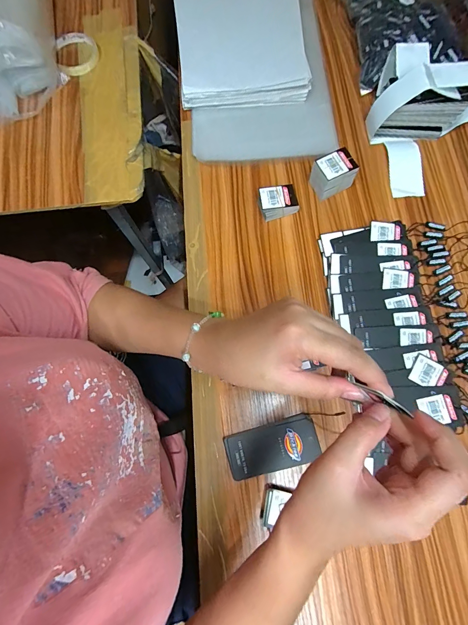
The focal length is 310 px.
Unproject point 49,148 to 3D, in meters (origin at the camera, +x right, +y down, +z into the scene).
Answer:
(-0.303, -0.269, 0.502)

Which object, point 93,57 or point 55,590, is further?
point 93,57

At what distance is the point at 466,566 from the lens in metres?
0.346

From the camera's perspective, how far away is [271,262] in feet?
1.471

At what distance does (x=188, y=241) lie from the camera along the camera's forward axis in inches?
17.91

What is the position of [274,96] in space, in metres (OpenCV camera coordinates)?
(0.068, -0.362, 0.512)

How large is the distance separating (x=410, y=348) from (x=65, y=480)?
1.294ft

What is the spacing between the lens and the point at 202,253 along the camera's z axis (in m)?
0.451

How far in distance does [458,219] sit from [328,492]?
0.461 meters

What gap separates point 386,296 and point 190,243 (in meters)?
0.286

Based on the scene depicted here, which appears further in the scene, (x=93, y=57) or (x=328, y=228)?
(x=93, y=57)

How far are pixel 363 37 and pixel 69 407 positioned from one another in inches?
27.30

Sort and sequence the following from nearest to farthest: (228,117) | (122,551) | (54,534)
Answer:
(54,534) < (122,551) < (228,117)

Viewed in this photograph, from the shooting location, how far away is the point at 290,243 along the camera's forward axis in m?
0.457

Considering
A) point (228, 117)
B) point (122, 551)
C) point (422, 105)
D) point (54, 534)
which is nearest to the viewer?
point (54, 534)

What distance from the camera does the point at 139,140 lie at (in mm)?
497

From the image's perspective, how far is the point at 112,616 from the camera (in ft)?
0.616

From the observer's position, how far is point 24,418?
19.8cm

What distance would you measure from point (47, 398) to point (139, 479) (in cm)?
10.9

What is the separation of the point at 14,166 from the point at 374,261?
0.582 meters

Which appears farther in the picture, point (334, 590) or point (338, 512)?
point (334, 590)

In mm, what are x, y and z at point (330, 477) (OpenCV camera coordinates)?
(60, 103, 190)

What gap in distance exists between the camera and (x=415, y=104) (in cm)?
43.7
